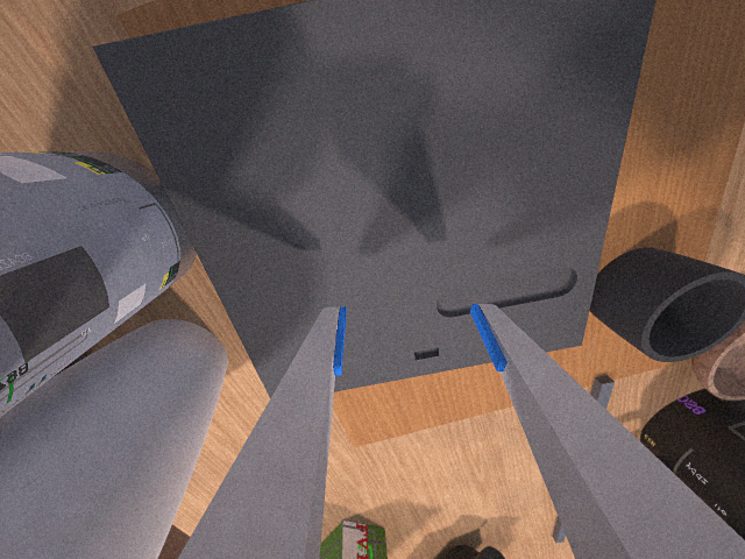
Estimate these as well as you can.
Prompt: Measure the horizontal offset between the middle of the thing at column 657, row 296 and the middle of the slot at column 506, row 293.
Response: 0.080 m

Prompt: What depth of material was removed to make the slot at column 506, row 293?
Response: 0.003 m

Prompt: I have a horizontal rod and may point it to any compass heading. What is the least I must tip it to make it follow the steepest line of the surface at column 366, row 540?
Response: 90°

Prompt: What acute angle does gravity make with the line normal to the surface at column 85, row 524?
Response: 88°

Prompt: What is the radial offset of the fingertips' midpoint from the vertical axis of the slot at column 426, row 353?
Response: 0.052 m

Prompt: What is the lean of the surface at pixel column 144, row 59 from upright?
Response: 90°

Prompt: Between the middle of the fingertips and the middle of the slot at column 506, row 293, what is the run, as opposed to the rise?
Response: 0.058 m

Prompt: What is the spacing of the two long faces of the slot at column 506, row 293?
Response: 0.017 m

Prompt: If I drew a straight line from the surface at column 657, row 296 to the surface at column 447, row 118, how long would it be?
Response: 0.123 m

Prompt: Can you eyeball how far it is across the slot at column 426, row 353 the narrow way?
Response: 0.006 m

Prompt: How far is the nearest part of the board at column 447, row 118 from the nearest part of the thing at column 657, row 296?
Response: 0.006 m

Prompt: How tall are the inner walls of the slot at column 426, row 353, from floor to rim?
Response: 0.003 m

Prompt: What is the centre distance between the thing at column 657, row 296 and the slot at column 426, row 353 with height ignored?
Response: 0.123 m

